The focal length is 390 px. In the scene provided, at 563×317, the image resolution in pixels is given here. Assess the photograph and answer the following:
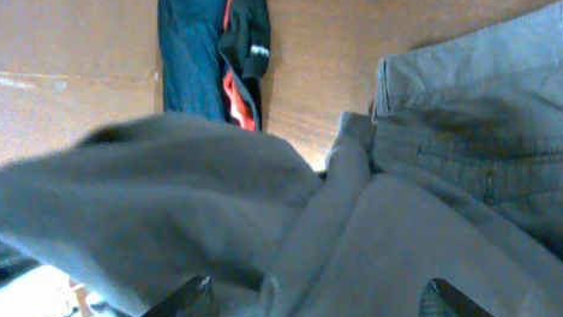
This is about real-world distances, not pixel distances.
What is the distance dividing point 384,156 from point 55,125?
27.19 inches

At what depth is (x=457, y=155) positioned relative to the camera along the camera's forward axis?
28.6cm

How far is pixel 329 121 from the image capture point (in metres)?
0.43

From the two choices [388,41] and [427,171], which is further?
[388,41]

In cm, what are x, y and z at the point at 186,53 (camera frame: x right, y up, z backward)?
(-13.4, 15.1, -57.0)

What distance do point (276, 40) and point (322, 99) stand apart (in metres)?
0.12

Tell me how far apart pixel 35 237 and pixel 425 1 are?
1.075 ft

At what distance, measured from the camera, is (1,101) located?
72.6 centimetres

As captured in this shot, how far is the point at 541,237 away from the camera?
23.6cm

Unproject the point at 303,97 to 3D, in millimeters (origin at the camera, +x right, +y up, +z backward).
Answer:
(27, 73, -467)

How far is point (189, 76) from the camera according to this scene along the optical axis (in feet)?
1.91

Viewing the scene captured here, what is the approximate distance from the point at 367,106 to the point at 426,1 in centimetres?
10.9

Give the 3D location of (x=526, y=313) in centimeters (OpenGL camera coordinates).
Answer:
(11.1, -7.1, -16.7)

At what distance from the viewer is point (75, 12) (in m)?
0.75

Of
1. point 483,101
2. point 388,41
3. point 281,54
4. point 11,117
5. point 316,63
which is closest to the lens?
point 483,101

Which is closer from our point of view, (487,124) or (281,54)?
(487,124)

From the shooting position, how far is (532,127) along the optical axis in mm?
245

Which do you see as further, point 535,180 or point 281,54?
point 281,54

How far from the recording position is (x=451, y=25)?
301mm

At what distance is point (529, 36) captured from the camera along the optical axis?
0.801 ft

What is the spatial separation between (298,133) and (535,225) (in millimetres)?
289

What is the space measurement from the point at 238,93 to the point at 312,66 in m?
0.12

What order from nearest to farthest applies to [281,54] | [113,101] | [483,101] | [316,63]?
[483,101]
[316,63]
[281,54]
[113,101]
